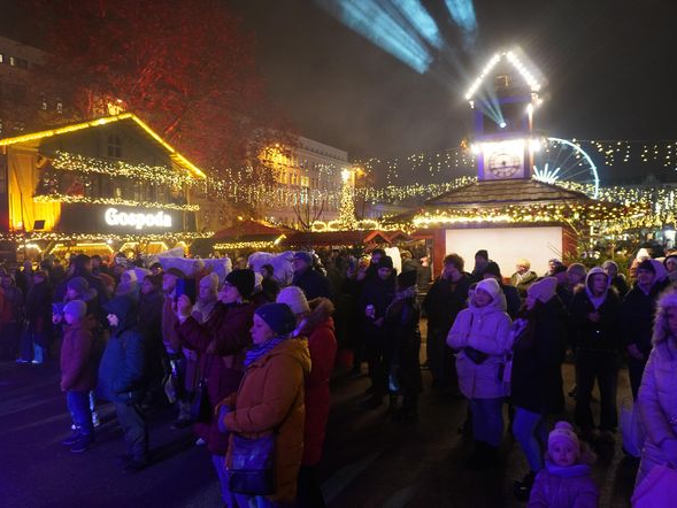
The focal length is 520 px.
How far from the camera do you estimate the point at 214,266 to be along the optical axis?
8.75 m

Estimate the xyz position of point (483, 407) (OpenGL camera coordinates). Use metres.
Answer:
(1.33, -1.41, -4.82)

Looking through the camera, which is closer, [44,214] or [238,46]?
[44,214]

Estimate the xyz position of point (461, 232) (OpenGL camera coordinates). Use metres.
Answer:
(3.90, 0.67, -16.63)

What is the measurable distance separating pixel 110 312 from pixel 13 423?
274 centimetres

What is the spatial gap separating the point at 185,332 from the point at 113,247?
1936 cm

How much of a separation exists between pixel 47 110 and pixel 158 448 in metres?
26.4

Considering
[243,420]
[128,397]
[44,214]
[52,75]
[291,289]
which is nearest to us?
[243,420]

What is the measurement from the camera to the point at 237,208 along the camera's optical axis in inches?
1244

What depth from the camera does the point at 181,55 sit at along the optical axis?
25.4m

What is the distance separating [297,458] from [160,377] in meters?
4.26

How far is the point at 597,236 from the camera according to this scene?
16.0 m

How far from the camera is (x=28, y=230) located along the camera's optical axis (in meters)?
17.9

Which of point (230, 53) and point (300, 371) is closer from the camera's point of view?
point (300, 371)

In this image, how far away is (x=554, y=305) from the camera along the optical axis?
447 centimetres

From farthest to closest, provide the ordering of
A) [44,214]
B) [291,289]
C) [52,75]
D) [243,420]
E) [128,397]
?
[52,75] > [44,214] > [128,397] > [291,289] > [243,420]

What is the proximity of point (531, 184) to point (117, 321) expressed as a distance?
15.2 meters

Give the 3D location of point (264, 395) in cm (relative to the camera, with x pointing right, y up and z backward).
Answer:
(-42, -81, -295)

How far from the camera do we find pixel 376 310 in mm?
6966

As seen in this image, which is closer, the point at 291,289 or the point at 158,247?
the point at 291,289

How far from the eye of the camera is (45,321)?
9.38 metres

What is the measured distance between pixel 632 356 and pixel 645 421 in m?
2.87

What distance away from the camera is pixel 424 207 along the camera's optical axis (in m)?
17.3
